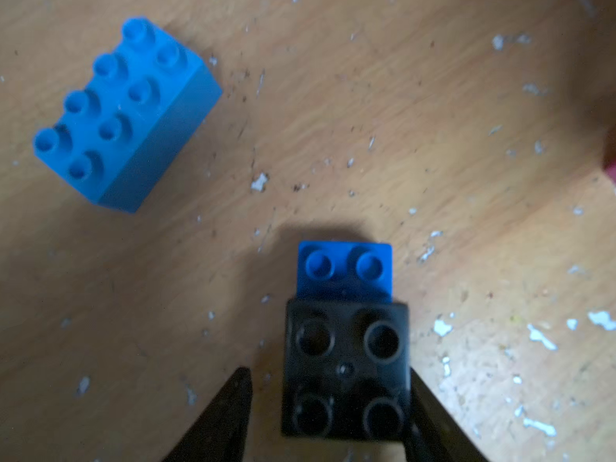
to get to the light blue brick, which way does the gripper go and how far on each axis -> Head 6.7 cm to the left, 8.0 cm up and 3.6 cm forward.
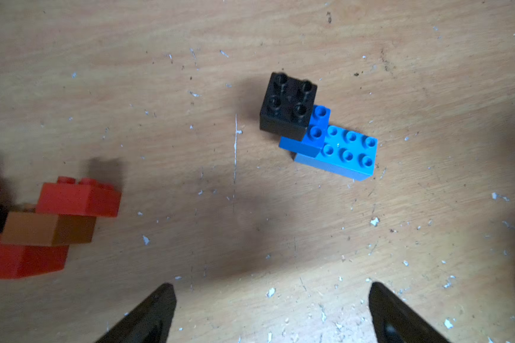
to get to the orange-brown brick at 46,228, which way does the gripper go and how far on each axis -> Head 14.1 cm to the left, 0.4 cm up and 3.8 cm forward.
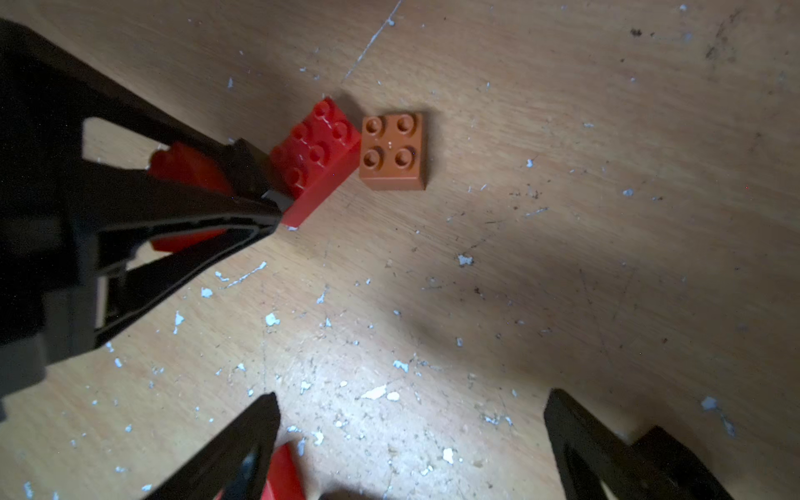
to get to the red brick at 318,151, which way does the gripper go and how far on each axis -> Head 4.5 cm to the left, 6.5 cm up and 8.5 cm forward.
